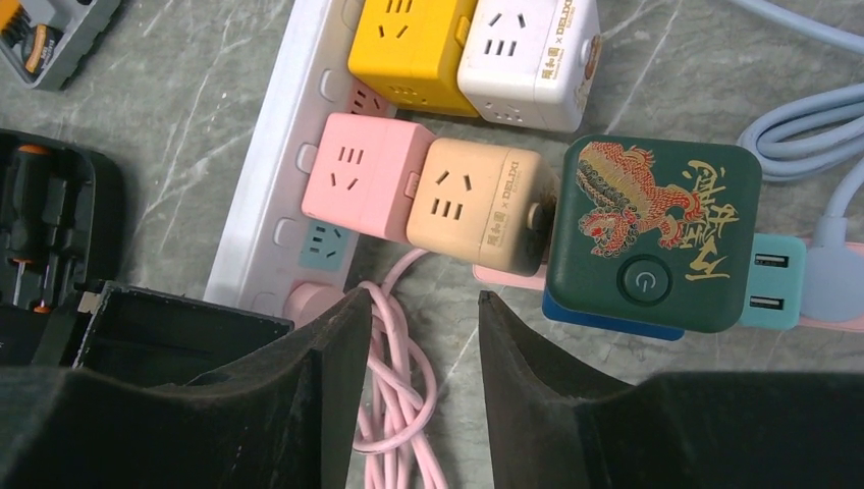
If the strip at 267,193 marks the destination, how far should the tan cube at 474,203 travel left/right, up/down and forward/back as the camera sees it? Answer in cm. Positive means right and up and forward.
(-10.4, 0.7, 2.1)
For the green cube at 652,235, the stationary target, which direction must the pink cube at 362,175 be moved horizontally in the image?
right
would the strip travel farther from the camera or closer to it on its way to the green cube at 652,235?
closer
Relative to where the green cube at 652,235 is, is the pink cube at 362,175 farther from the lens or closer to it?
farther
